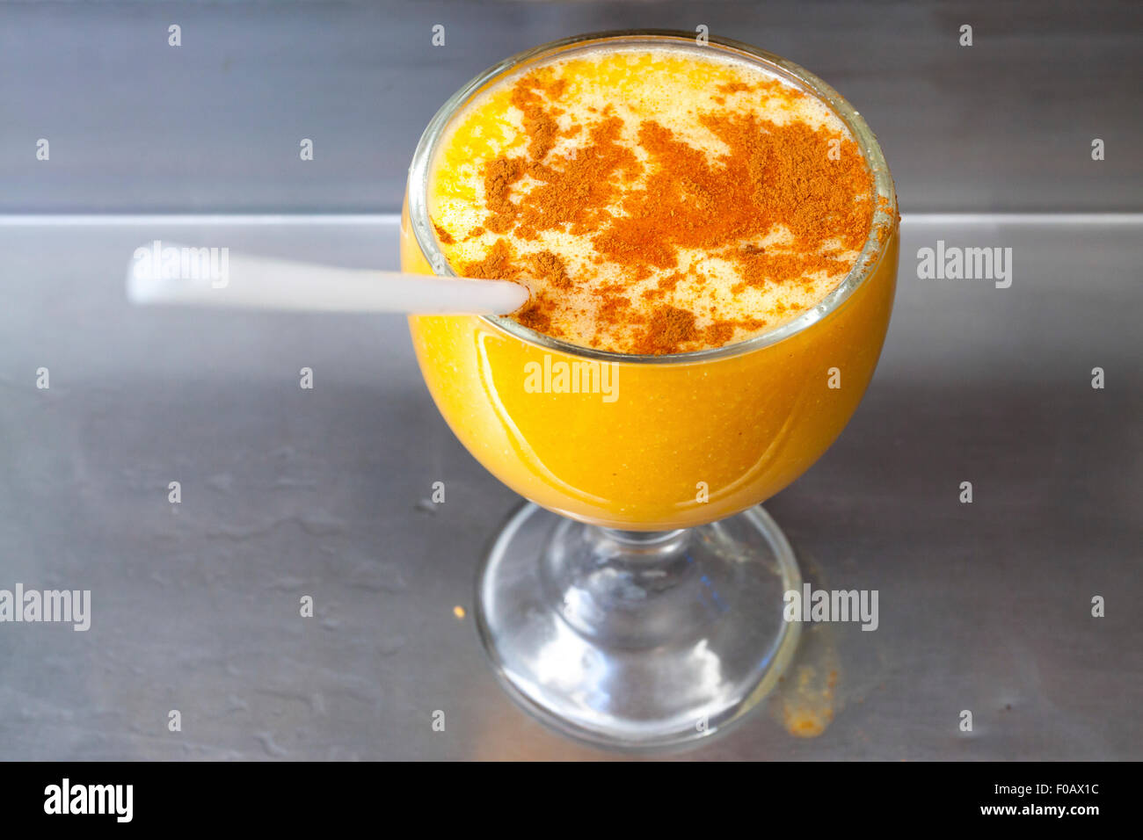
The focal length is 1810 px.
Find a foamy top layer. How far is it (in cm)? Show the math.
Position in the image: (651, 198)
Edge pixels: (429, 184), (871, 212)
Size in the image = sqrt((871 - 429)^2 + (212 - 184)^2) = 443 px
Actual size: about 9.9 cm
Depth = focal length * actual size / size in the image = 1810 * 9.9 / 443 = 40.4 cm
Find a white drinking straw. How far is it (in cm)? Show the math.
Position in the image: (305, 286)
Edge pixels: (127, 272), (525, 300)
Size in the image = sqrt((525 - 127)^2 + (300 - 272)^2) = 399 px
Actual size: about 7.7 cm
Depth = focal length * actual size / size in the image = 1810 * 7.7 / 399 = 34.9 cm
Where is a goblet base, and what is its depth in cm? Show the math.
Position in the image: (637, 624)
Edge pixels: (476, 622), (799, 626)
Size in the image = sqrt((799 - 476)^2 + (626 - 622)^2) = 323 px
Actual size: about 9.1 cm
Depth = focal length * actual size / size in the image = 1810 * 9.1 / 323 = 51.0 cm
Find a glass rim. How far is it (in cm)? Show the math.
Position in the image: (679, 40)
Edge pixels: (411, 163), (895, 208)
Size in the image = sqrt((895 - 411)^2 + (208 - 163)^2) = 486 px
Actual size: about 10.9 cm
Depth = focal length * actual size / size in the image = 1810 * 10.9 / 486 = 40.6 cm
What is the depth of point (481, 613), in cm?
50.7
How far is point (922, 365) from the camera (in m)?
0.558
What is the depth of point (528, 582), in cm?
51.9
